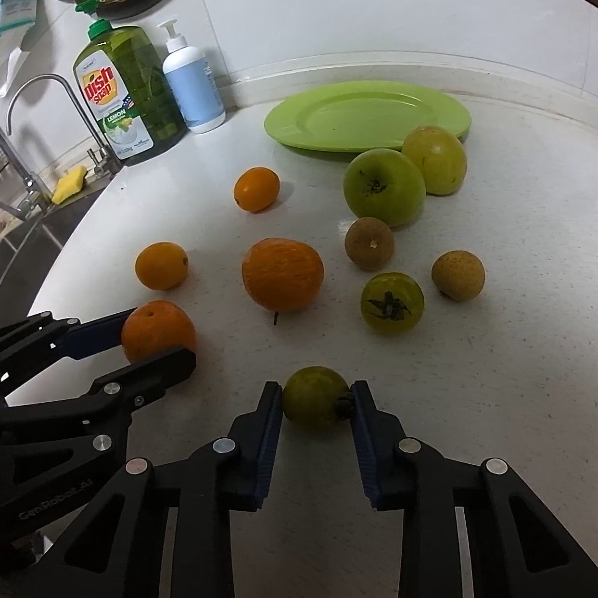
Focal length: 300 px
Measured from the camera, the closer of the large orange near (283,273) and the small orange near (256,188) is the large orange.
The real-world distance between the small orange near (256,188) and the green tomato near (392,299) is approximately 0.131 m.
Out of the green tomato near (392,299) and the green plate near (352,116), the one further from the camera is the green plate.
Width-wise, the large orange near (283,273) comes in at 0.040 m.
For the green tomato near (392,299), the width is 0.029 m.
